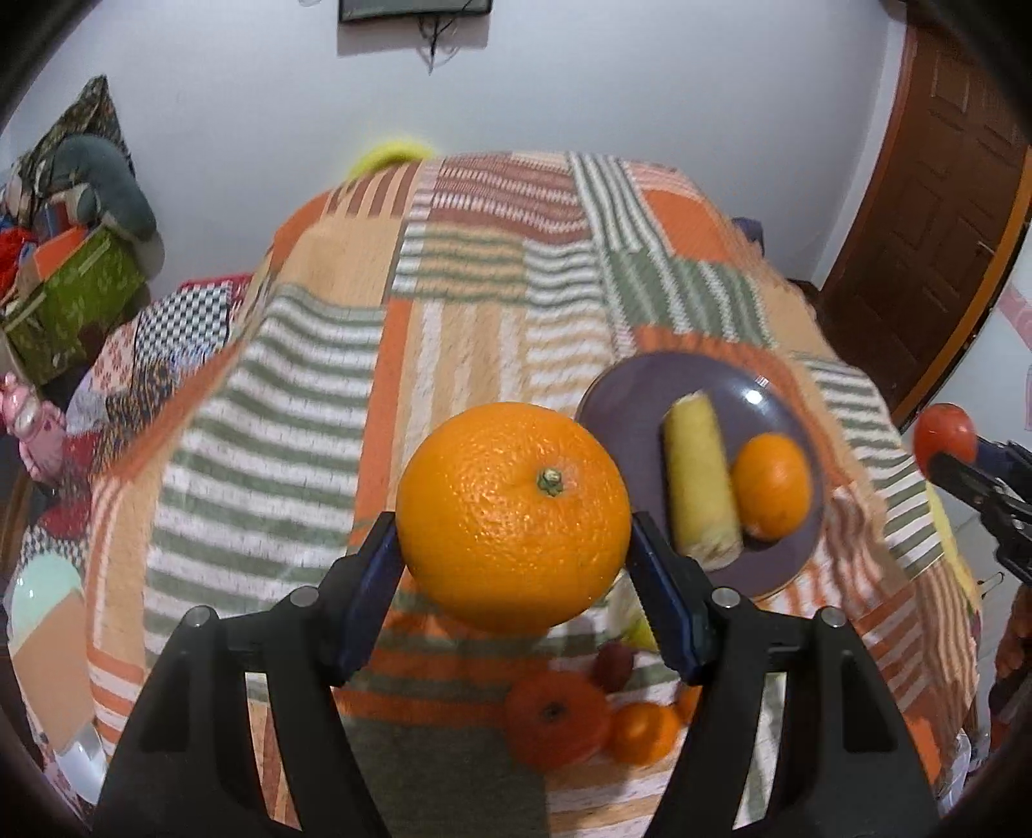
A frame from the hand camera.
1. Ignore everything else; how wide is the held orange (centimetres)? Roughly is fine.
About 7 centimeters.
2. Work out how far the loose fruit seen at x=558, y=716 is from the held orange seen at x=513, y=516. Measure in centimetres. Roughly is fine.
About 10 centimeters.
